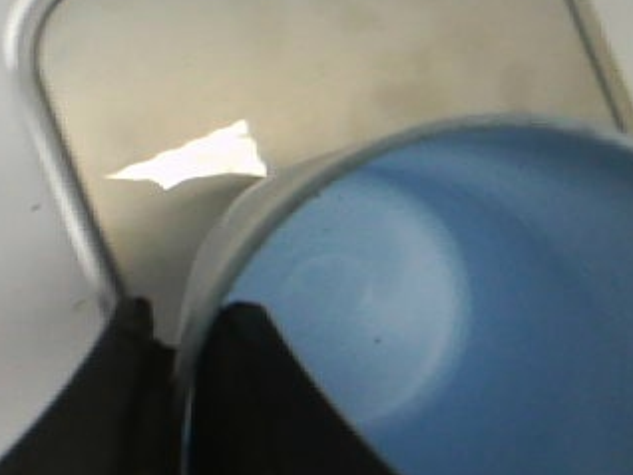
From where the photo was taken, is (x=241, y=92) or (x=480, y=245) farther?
(x=241, y=92)

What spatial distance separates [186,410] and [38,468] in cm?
3.2

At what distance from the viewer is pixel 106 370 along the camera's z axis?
0.103 m

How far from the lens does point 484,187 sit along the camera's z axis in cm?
18.3

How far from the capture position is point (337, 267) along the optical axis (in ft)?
0.640

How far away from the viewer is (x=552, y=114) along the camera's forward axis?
0.255 m

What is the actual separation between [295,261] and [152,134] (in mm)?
61

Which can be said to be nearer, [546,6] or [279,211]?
[279,211]

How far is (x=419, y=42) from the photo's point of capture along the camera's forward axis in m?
0.247

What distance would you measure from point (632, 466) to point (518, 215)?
0.045 meters

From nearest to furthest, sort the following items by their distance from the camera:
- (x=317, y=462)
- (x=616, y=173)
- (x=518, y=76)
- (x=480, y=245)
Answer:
(x=317, y=462)
(x=616, y=173)
(x=480, y=245)
(x=518, y=76)

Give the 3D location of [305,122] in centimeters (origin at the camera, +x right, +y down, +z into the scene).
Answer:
(-0.3, -2.8, 24.1)

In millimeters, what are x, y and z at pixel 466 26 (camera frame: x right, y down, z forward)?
(38, -53, 250)

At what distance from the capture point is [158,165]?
235mm

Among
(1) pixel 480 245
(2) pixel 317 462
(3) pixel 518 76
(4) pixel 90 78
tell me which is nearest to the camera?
(2) pixel 317 462

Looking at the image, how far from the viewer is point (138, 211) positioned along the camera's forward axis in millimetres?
234

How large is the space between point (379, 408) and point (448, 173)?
0.049 m

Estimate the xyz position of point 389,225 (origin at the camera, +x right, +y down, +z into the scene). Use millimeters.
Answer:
(14, -2, 195)

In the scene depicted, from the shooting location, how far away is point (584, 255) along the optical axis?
0.585 feet

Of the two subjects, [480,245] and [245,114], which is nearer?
[480,245]

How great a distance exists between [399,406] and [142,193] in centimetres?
8.1

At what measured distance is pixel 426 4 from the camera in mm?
247

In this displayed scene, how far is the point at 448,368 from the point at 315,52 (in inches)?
3.43
